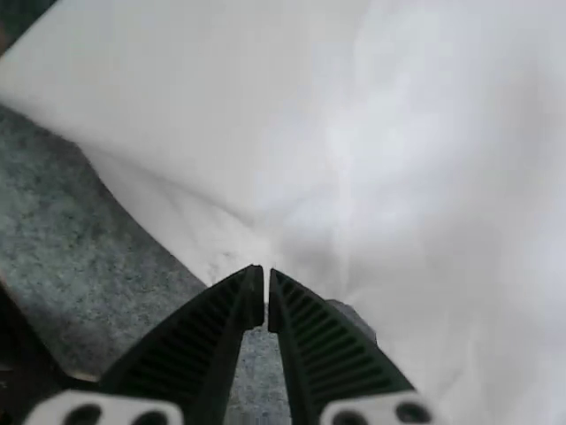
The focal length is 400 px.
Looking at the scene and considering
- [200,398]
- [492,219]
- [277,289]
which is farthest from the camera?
[492,219]

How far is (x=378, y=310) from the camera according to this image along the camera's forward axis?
0.585ft

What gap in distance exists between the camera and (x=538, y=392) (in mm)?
201

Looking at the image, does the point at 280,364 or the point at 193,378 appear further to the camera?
the point at 280,364

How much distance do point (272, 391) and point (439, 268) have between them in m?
0.103

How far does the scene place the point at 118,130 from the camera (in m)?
0.143

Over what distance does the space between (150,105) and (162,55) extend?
0.057 feet

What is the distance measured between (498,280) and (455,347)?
40 millimetres

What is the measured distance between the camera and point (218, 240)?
0.153m

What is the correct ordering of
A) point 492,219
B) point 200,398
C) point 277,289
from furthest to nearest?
point 492,219, point 277,289, point 200,398

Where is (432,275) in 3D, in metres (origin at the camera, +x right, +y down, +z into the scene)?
(0.065, 0.028, 0.170)

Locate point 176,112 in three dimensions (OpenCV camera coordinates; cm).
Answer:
(-3.6, -3.4, 14.0)

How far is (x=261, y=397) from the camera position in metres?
0.205

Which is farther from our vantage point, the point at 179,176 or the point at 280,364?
the point at 280,364

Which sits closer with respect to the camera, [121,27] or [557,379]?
[121,27]

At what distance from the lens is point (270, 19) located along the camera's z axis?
127mm

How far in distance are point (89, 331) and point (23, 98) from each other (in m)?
0.104

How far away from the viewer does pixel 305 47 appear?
13.1 centimetres

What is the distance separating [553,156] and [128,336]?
190 mm

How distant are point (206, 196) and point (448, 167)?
9.0 centimetres

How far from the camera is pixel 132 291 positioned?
0.173 metres

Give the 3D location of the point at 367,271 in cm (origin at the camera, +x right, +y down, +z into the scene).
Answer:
(3.7, 2.6, 16.7)

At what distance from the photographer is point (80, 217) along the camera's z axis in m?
0.157
